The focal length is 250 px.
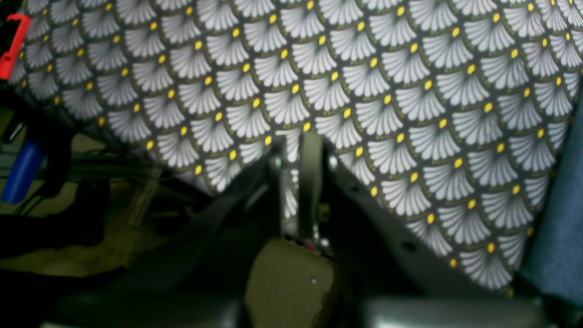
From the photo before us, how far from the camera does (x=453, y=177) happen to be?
0.517ft

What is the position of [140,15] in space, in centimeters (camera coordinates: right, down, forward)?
(-11.6, -11.3, 18.4)

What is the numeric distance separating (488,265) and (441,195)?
0.169 ft

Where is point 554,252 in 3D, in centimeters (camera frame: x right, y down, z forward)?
(15.0, 5.0, 14.0)

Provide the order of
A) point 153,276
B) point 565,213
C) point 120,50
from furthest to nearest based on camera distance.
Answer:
point 120,50 > point 565,213 > point 153,276

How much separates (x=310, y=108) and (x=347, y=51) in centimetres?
4.7

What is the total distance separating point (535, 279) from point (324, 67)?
0.602 ft

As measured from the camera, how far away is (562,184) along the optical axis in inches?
5.80

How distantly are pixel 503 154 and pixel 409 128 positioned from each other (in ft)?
0.20

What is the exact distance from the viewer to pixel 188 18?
0.18 meters

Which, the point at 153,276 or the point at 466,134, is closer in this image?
the point at 153,276

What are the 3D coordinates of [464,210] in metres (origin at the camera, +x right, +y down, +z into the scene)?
(0.107, 0.028, 0.156)

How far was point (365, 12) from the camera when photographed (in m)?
0.17

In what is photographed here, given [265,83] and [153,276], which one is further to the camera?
[265,83]

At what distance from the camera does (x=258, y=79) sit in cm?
17.3

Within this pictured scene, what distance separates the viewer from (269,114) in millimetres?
171

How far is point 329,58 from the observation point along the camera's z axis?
0.17 metres

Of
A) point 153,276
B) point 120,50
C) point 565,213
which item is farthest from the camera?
point 120,50

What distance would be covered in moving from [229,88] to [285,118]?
0.150 ft

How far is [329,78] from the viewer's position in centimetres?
17.0

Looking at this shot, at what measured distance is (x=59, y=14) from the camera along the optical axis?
0.628ft

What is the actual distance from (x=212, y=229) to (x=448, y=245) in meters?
0.15

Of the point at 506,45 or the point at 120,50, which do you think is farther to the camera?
the point at 120,50
